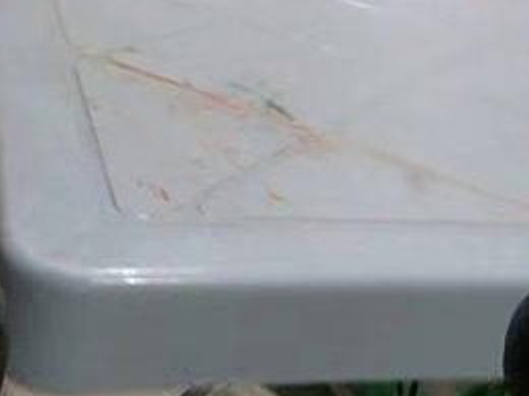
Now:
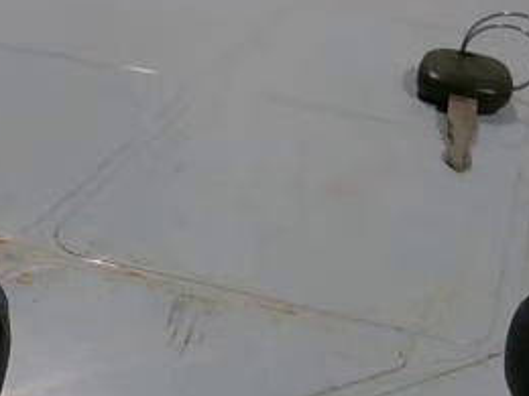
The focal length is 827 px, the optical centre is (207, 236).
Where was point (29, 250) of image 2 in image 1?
[324, 137]
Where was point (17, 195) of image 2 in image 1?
[312, 112]
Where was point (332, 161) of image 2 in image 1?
[507, 133]
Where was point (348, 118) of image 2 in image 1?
[521, 114]
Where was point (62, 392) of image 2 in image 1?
[352, 193]
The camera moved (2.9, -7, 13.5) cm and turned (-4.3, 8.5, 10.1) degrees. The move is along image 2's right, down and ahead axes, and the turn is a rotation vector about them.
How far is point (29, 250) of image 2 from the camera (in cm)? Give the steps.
In image 1: (324, 137)
Lens distortion: small
Without the rotation = (324, 137) rotated by (4.3, -8.5, -10.1) degrees = (177, 66)
Disparity in y = 66 - 250 = -184 px
Pixels from centre = 66 - 236 = -170 px
Depth = (focal length · move down - pixels from centre · move ahead) / disparity = (827 · (-7) - (-170) · 13.5) / (-184) = (-5789 - (-2295)) / (-184) = -3494 / (-184) = 19.0 cm
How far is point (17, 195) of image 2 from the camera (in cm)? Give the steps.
In image 1: (312, 112)
Lens distortion: small
Without the rotation = (312, 112) rotated by (4.3, -8.5, -10.1) degrees = (161, 43)
Disparity in y = 43 - 195 = -152 px
Pixels from centre = 43 - 236 = -193 px
Depth = (focal length · move down - pixels from centre · move ahead) / disparity = (827 · (-7) - (-193) · 13.5) / (-152) = (-5789 - (-2605.5)) / (-152) = -3183.5 / (-152) = 20.9 cm
